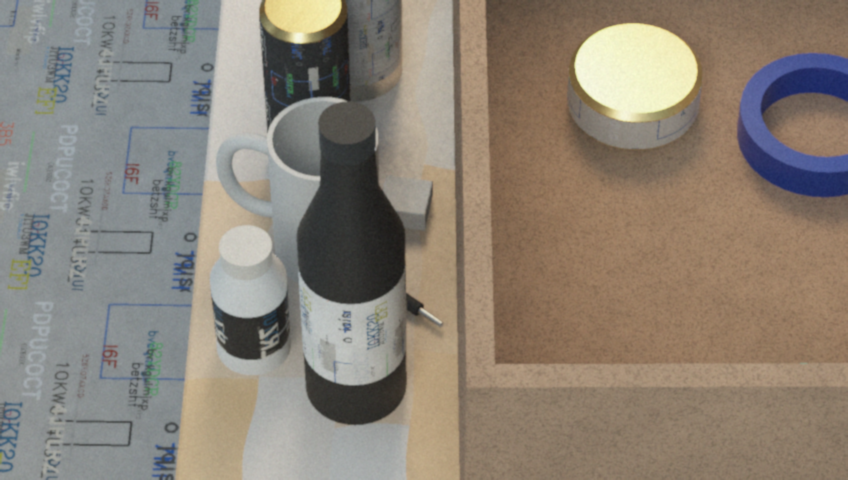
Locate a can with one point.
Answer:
(634, 86)

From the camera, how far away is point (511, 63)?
1.671 meters

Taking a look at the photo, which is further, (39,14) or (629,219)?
(39,14)

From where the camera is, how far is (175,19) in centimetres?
297.8

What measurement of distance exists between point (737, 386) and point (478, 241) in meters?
0.154

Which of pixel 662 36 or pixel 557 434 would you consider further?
pixel 662 36

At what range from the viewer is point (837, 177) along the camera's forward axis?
1.584 m

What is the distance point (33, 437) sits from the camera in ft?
8.541

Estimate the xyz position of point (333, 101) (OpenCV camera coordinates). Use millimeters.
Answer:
(-54, -82, 1515)

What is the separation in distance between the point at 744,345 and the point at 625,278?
0.085 m

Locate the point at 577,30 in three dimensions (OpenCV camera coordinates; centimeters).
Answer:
(10.2, -13.9, 169.0)

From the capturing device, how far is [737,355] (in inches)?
59.84

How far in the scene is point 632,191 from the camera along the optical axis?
1.601 metres

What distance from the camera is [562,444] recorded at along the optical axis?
127.5cm

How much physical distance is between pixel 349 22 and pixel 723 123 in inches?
9.83

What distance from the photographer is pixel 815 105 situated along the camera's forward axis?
1647mm

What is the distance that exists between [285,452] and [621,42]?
1.178 feet
